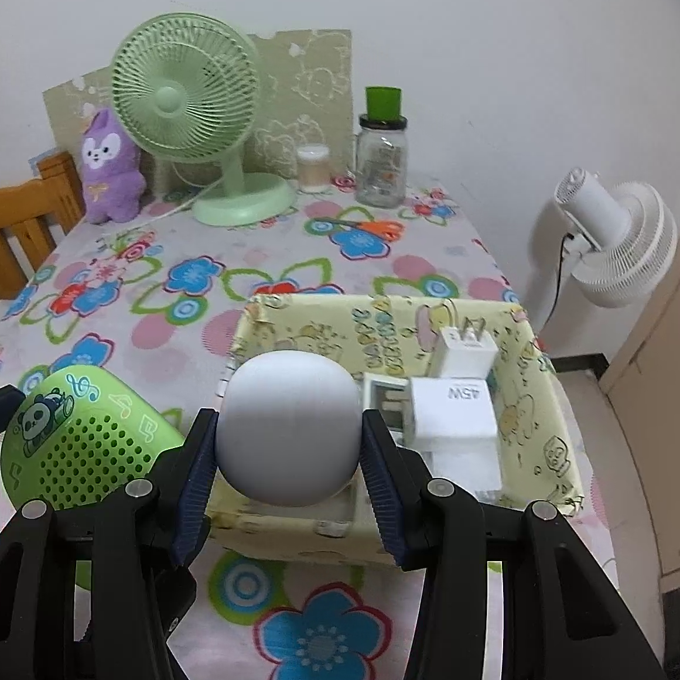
Q1. If objects are stored in an array ordered by image column, with index 0 at the left, which gets the last index: the green lid or the purple plush toy?
A1. The green lid.

Q2. Would it be accurate to say the green desk fan is farther from the camera than the white rounded speaker?
A2. Yes.

Q3. If a sensor reports each object's distance from the lens in meters, which reading would be lower, the white rounded speaker or the purple plush toy?
A3. The white rounded speaker.

Q4. Tracing a straight line with your finger from the white rounded speaker toward the purple plush toy, do you move left or right?
A4. Left.

Q5. If a laser pointer held at the green desk fan put its dot on the green lid, in which direction across the image was it shining, right or left?
A5. Right.

